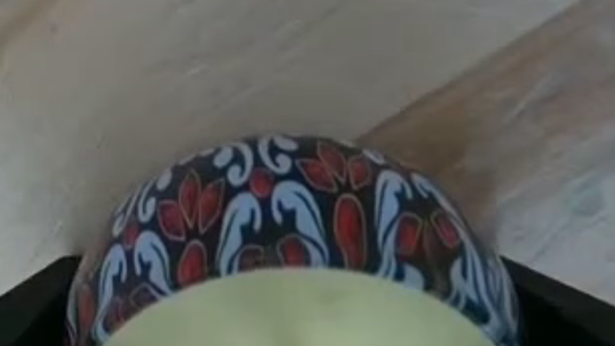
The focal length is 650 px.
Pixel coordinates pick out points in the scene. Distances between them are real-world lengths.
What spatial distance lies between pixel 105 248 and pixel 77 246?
0.029 metres

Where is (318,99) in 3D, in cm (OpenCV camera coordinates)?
(0.1, -1.0, 9.3)

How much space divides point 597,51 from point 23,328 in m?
0.081

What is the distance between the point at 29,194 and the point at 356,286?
5.6 centimetres

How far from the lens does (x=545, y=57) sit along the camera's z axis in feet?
0.297

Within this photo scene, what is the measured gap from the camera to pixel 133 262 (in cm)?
7.5

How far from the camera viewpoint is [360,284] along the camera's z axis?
8.0 centimetres

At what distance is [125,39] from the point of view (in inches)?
3.45

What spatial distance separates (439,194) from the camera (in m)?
0.087

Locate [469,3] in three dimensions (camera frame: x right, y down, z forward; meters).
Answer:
(0.020, -0.022, 0.086)

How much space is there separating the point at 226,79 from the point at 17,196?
4.1 centimetres

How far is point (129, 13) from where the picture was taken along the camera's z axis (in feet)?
0.281

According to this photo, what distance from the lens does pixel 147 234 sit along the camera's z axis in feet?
0.251

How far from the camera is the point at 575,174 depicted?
0.100 meters

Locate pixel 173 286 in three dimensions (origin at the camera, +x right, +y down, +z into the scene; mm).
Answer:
(-15, 12, 70)

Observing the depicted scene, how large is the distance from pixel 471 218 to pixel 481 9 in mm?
33

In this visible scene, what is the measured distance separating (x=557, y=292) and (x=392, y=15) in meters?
0.044

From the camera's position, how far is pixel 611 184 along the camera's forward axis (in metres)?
0.101
